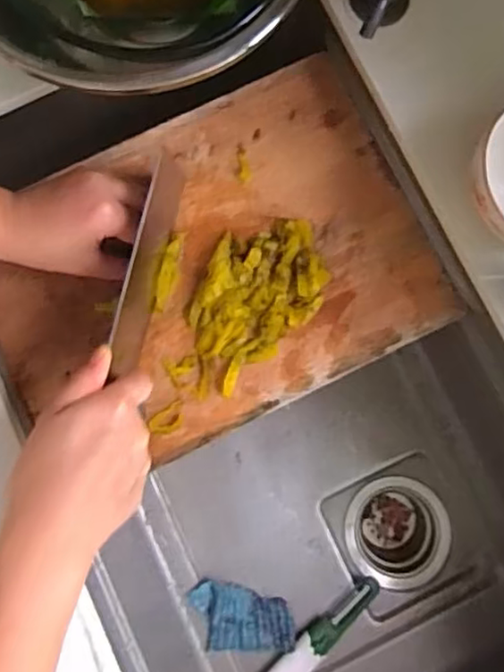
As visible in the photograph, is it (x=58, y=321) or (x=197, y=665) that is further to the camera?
(x=197, y=665)

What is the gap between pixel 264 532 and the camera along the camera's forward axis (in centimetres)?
67.9

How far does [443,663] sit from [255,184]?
482mm

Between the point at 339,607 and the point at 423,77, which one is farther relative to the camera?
the point at 339,607

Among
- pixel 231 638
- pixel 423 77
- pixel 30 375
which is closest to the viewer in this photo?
pixel 423 77

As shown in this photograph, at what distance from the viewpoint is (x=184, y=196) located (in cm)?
50.6

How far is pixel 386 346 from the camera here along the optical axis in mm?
517

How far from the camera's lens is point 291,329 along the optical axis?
511 millimetres

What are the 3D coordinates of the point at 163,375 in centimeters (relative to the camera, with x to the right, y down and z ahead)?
(-7.0, 2.8, 50.8)

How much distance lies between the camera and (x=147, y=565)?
67.5cm

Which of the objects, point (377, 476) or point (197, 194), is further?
point (377, 476)

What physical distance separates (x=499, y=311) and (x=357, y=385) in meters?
0.234

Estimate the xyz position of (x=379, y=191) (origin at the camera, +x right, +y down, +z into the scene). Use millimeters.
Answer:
(105, -120, 512)

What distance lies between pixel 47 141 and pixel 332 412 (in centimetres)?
39.3

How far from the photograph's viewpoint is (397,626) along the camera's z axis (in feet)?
2.226

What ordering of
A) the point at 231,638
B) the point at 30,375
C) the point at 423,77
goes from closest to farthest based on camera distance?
the point at 423,77
the point at 30,375
the point at 231,638

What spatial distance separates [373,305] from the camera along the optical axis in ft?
1.690

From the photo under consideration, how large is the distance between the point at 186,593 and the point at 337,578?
0.148 metres

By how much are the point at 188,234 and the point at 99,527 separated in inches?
8.98

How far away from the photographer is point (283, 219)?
0.510m

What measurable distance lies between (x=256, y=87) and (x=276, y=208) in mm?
105

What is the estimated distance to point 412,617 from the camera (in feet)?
2.225

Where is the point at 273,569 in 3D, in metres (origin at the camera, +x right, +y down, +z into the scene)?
(0.020, 0.222, 0.680)
